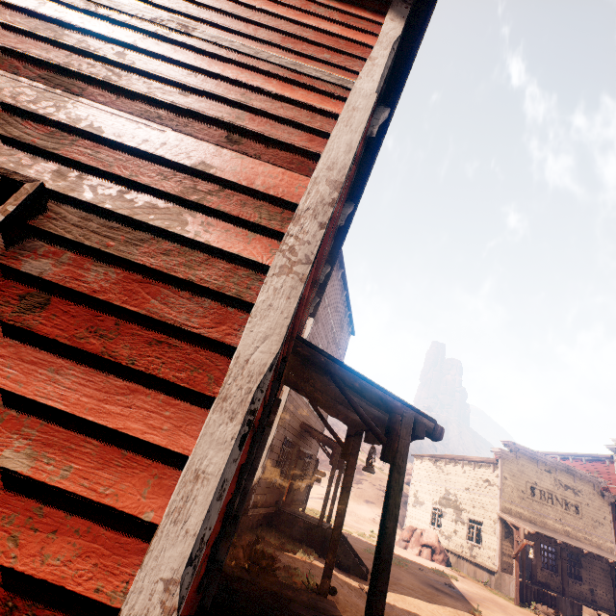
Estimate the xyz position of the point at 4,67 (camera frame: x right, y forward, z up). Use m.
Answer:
(-1.82, 1.84, 1.44)

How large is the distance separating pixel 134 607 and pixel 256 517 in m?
11.3

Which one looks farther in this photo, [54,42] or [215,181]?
[54,42]

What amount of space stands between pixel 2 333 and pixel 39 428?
0.43 m

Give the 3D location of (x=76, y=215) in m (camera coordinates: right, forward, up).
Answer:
(-1.11, 1.47, 0.44)

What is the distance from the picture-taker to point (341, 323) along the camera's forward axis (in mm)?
17094

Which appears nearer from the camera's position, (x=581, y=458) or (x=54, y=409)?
(x=54, y=409)

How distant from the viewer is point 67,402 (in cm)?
112

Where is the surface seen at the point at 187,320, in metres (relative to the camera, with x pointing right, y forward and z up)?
(-0.51, 1.31, -0.06)

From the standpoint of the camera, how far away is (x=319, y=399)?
19.9 ft

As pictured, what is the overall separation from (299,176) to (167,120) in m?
0.87

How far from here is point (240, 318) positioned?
1.36 metres

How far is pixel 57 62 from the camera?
190 centimetres

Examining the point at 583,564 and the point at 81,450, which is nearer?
the point at 81,450

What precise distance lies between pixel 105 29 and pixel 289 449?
12.3 meters

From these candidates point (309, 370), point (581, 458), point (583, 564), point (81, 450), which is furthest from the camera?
point (581, 458)

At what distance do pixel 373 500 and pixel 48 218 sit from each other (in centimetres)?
4361

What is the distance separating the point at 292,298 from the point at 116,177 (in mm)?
1129

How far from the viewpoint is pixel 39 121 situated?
170 centimetres

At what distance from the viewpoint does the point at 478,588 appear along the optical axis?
17094 millimetres

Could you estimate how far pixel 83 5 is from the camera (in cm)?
220

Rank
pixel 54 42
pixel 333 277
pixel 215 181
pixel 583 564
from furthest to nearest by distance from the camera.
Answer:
pixel 583 564, pixel 333 277, pixel 54 42, pixel 215 181

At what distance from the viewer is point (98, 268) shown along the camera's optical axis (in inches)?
53.9
